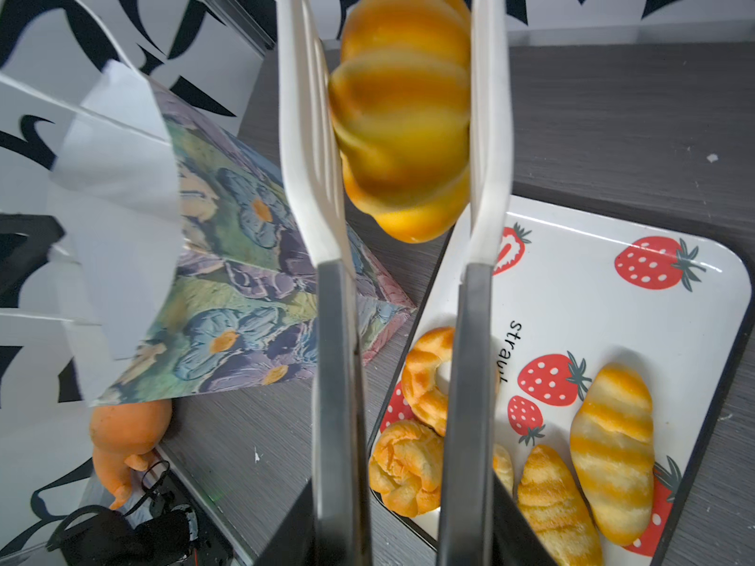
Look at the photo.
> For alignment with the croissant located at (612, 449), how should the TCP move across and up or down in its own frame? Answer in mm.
Right 166 mm and down 133 mm
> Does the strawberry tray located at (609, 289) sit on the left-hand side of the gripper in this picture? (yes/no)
No
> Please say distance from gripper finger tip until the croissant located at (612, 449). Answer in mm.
238 mm
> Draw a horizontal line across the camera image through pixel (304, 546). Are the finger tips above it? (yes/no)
Yes
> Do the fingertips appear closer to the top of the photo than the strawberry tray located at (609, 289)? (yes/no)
No
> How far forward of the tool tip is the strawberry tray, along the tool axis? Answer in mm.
202 mm
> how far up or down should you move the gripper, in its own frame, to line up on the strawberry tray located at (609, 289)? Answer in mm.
Down 50 mm
